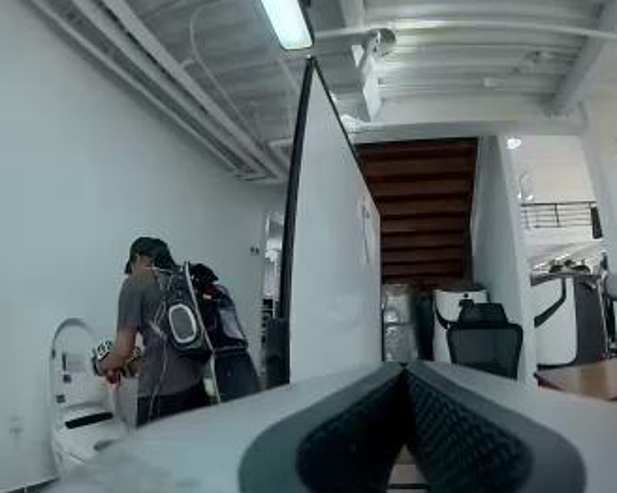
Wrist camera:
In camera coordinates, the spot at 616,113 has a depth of 1.43 m.
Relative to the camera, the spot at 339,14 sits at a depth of 1.47 m.
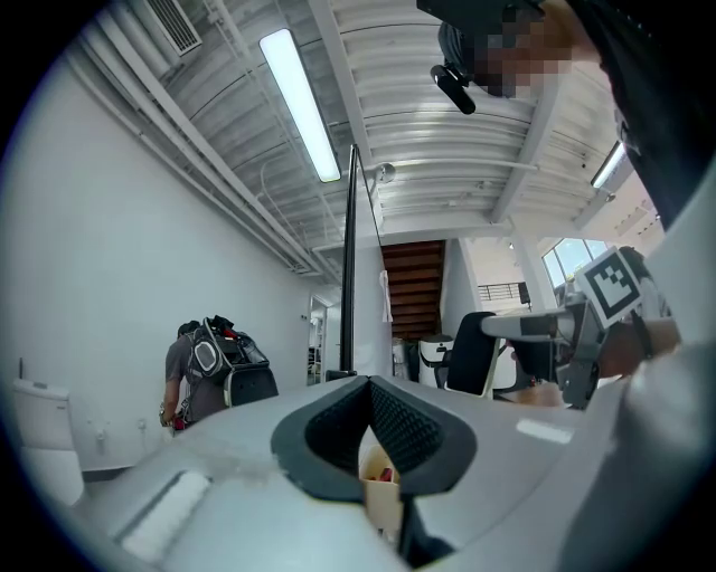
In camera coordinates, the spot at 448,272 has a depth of 2.71 m.
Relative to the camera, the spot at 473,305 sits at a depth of 1.88 m.
